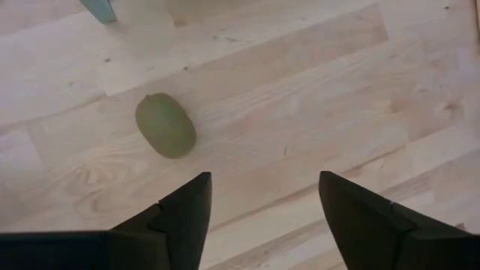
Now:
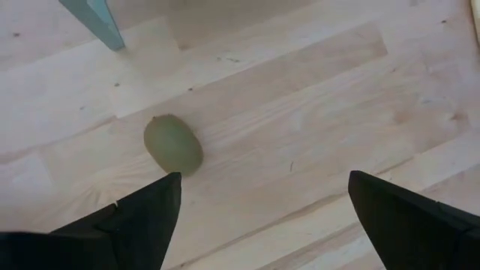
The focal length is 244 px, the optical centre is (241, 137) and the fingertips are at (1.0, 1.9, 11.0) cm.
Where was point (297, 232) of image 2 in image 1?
[289, 216]
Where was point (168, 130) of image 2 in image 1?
[161, 110]
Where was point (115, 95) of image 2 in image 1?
[106, 71]
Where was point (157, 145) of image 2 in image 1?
[149, 126]
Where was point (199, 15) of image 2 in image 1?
out of view
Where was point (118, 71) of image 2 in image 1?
[108, 46]
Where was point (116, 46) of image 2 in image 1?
[107, 20]
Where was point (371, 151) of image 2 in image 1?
[366, 139]
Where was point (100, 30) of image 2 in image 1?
[90, 2]
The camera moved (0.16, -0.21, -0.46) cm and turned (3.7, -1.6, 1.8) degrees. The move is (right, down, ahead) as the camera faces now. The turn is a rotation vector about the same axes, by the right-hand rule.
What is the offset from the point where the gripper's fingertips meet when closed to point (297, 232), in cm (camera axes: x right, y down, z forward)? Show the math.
Match in image 1: (289, 216)
Lens distortion: small
With the camera's turn undone = (289, 216) rotated by (-3.7, 1.6, -1.8) degrees = (300, 233)
Parallax in x = 300 - 297 = 3 px, too small to triangulate
Depth by eye: about 31.2 cm
Right of the camera: about 7.2 cm
Down from the camera: about 12.3 cm
Offset = (right, down, depth) - fingertips = (7.2, 12.3, 31.2) - (1.0, 1.9, 11.0) = (6.2, 10.4, 20.2) cm
Between the fingers? no
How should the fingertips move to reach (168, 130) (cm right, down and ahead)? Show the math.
Match in image 1: (161, 110)
Lens distortion: small
With the camera's turn undone = (161, 110) rotated by (-3.7, 1.6, -1.8) degrees = (168, 128)
Parallax in y = 128 - 130 = -2 px, too small to triangulate
Depth by eye: about 24.7 cm
Right of the camera = (x - centre x) * depth / focal length = (168 - 241) * 24.7 / 244 = -7.4 cm
Down from the camera = (y - centre y) * depth / focal length = (130 - 137) * 24.7 / 244 = -0.7 cm
Offset = (right, down, depth) - fingertips = (-7.4, -0.7, 24.7) - (1.0, 1.9, 11.0) = (-8.4, -2.6, 13.7) cm
Between the fingers? no
